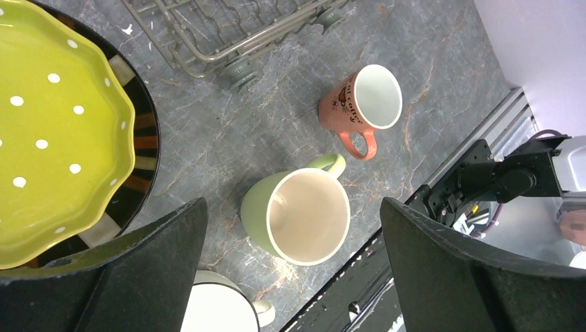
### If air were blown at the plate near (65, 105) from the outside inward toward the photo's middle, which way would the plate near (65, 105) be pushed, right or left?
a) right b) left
a)

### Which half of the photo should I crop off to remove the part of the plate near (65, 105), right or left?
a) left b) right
a)

